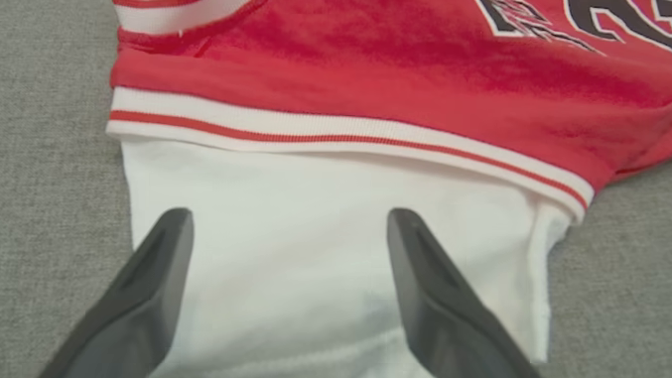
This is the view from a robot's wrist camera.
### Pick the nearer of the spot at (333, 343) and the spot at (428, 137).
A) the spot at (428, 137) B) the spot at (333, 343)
B

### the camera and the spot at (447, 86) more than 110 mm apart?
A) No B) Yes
B

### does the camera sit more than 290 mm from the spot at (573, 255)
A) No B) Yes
A

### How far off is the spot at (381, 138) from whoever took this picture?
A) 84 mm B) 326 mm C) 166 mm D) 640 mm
C

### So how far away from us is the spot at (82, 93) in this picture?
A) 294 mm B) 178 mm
B

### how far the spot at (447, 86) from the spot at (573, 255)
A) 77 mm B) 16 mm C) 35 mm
A

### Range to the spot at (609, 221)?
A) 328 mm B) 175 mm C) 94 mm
B

